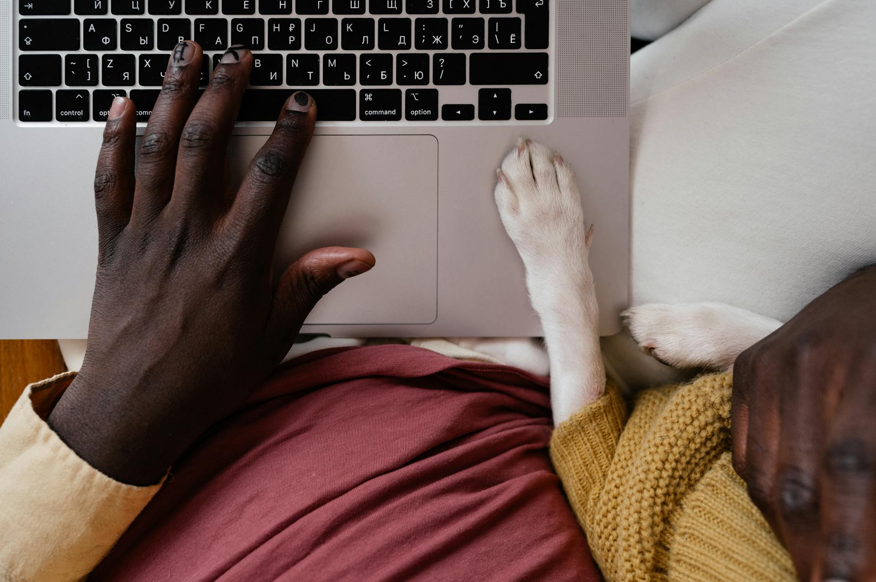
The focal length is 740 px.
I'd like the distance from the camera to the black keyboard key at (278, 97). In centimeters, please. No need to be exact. 38 centimeters
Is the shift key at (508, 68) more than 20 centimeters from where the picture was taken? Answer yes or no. yes
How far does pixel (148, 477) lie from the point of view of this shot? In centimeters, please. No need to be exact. 38 centimeters
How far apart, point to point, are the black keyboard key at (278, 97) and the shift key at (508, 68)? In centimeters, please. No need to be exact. 12 centimeters
